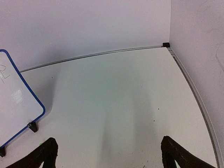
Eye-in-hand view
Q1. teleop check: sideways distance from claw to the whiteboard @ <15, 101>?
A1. 0.244 m to the left, more or less.

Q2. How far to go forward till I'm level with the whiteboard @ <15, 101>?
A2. Approx. 0.139 m.

